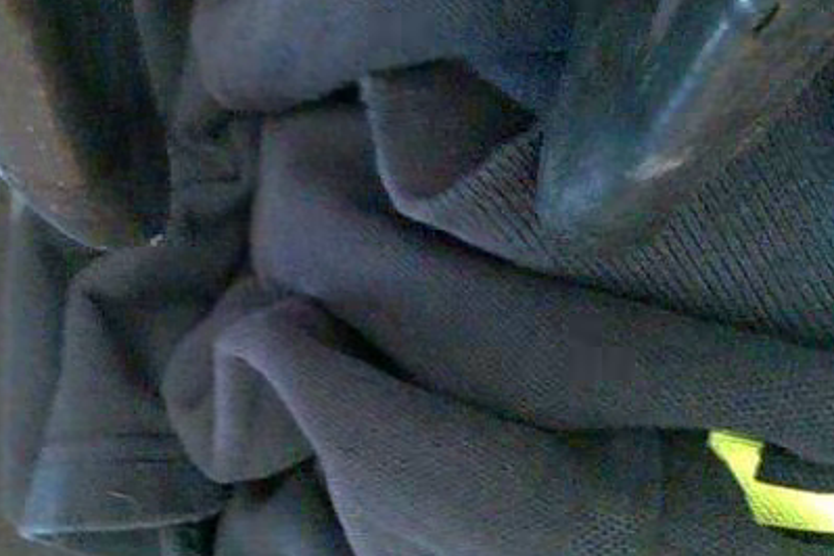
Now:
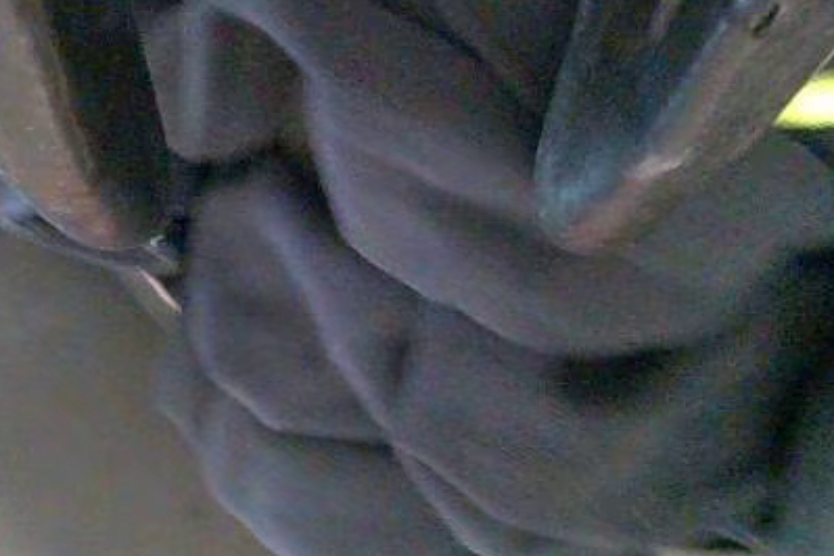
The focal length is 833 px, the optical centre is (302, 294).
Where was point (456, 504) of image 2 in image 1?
out of view
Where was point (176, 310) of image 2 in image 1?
out of view
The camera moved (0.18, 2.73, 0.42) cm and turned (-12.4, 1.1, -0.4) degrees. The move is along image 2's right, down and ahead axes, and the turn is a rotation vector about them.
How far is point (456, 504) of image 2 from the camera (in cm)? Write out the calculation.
In image 1: out of view, so can't triangulate
Estimated depth: about 14.4 cm
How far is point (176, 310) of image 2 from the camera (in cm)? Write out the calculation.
In image 1: out of view, so can't triangulate
Estimated depth: about 19.0 cm
